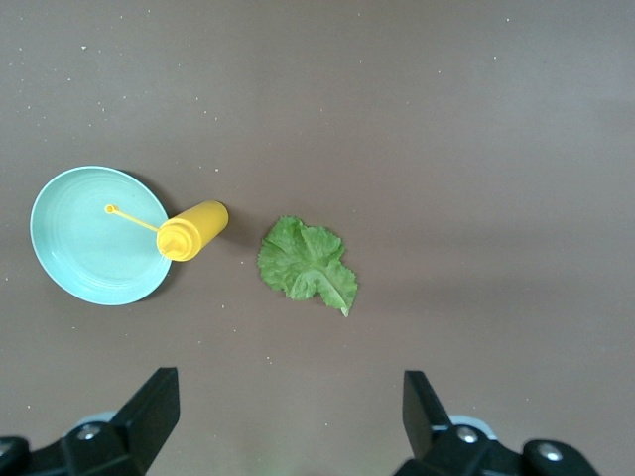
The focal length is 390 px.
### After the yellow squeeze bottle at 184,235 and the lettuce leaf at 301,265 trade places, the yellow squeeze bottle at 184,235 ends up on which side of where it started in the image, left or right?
Right

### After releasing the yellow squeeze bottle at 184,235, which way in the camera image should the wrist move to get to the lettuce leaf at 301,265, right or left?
Right

